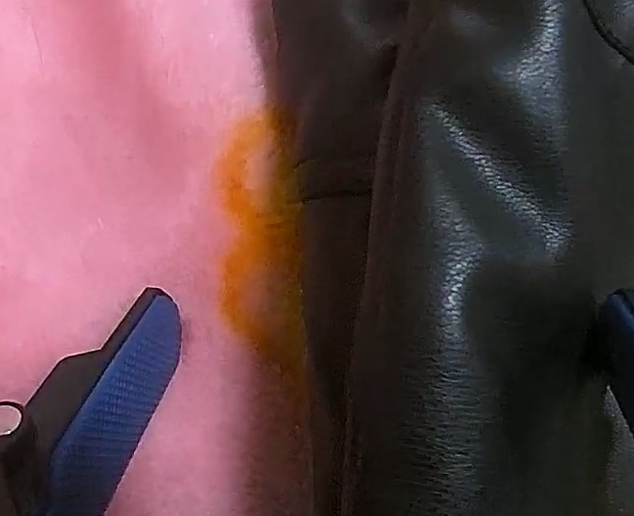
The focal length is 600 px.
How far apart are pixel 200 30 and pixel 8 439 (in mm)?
100

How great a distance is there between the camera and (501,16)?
0.094m

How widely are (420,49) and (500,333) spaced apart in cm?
5.0

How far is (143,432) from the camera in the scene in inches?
3.96

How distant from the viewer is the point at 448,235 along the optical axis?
3.61 inches

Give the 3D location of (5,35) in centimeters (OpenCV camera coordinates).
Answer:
(-7.0, -4.5, 11.3)

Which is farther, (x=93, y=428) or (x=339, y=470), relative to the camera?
(x=339, y=470)

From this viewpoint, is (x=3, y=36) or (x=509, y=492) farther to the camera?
(x=3, y=36)

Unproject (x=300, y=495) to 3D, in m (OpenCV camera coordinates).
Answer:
(-0.004, 0.050, 0.120)

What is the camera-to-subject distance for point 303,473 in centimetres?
12.2

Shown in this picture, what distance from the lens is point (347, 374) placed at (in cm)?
10.4

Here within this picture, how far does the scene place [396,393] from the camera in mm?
90

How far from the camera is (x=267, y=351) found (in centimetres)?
12.5

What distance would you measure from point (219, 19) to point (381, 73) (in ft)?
0.152

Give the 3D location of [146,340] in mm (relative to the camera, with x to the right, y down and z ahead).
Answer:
(-29, 15, 101)

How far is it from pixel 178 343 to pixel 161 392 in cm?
1.1

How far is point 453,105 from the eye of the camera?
9.4 cm

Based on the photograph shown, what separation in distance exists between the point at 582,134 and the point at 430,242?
3.5cm

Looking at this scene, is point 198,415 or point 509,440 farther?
point 198,415

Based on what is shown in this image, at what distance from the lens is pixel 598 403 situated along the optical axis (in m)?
0.103
